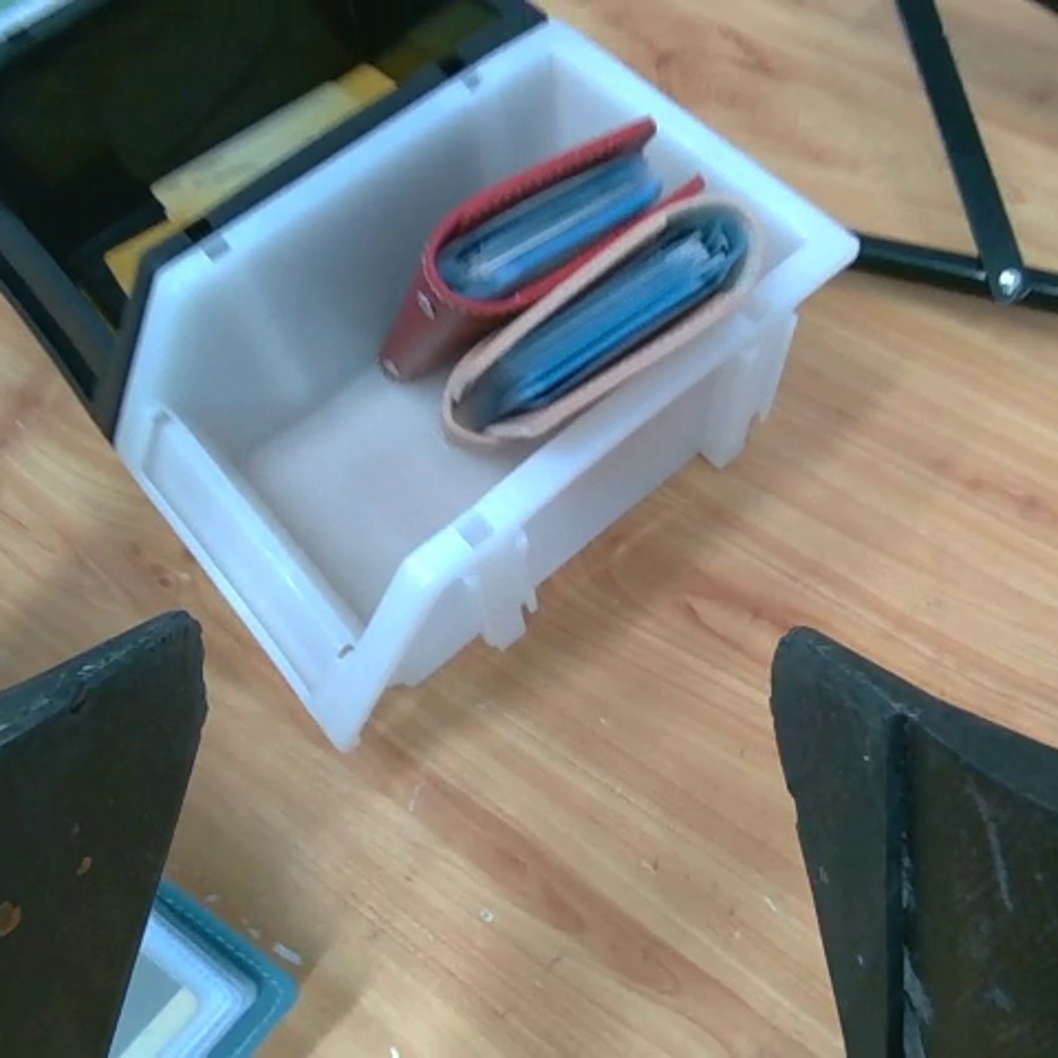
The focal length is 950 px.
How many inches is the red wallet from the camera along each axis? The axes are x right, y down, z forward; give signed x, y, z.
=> (-0.8, -2.1, 9.8)
